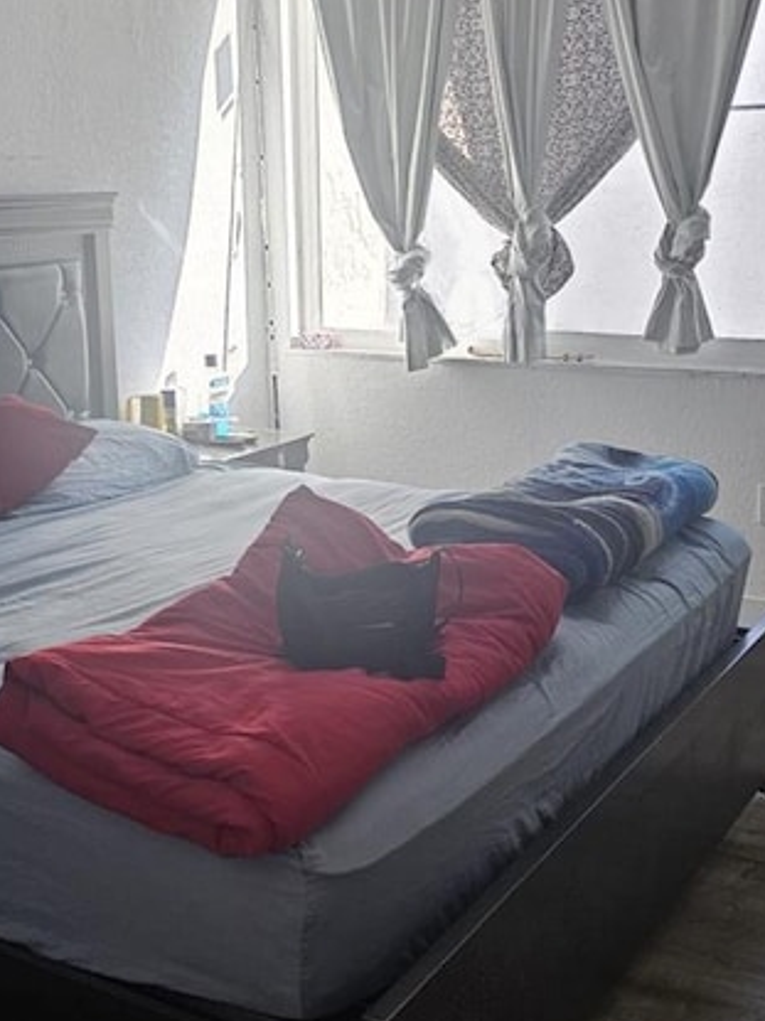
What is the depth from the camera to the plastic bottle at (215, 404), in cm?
477.7
